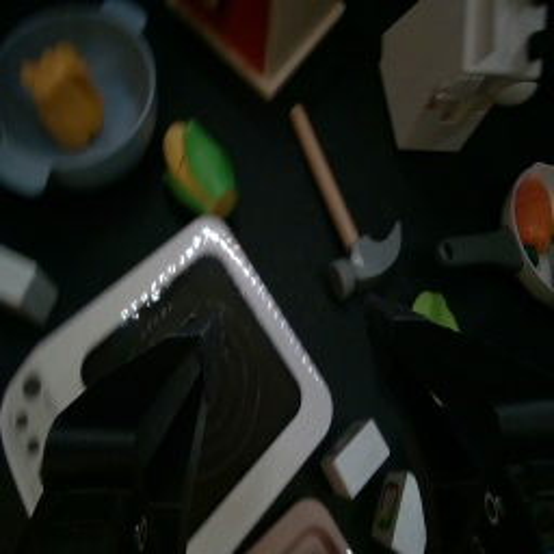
Q1. How far off is pixel (440, 174) from the bowl located at (76, 98) (cm)?
A1. Approximately 34.7 centimetres.

Q2. How far off is pixel (137, 141) from pixel (520, 500) (cm)?
A2. Approximately 28.0 centimetres.

Q3. How far off is pixel (228, 141) from pixel (275, 217) (cm)?
A3. Approximately 7.8 centimetres.

Q4. How far off is pixel (500, 500) from pixel (252, 57) (cm)?
A4. Approximately 34.6 centimetres.

Q5. At what distance from the camera does the bowl located at (76, 98) appear (cm)?
A5. The camera is 27.0 centimetres from the bowl located at (76, 98).

Q6. Which is closer to where the photo was taken from, pixel (500, 500) or pixel (440, 174)?
A6. Pixel (500, 500) is nearer the lens.

